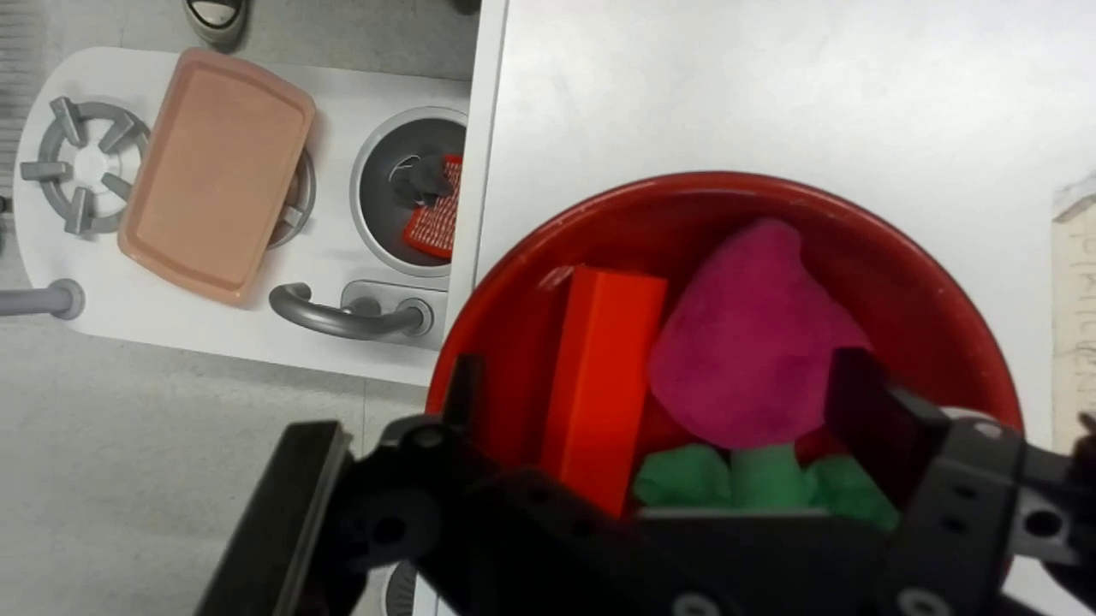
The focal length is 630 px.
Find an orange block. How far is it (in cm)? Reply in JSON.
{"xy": [614, 300], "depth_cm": 19.5}
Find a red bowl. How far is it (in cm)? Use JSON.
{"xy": [648, 228], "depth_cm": 19.2}
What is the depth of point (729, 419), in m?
0.195
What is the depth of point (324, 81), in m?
0.625
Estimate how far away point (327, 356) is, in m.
0.642
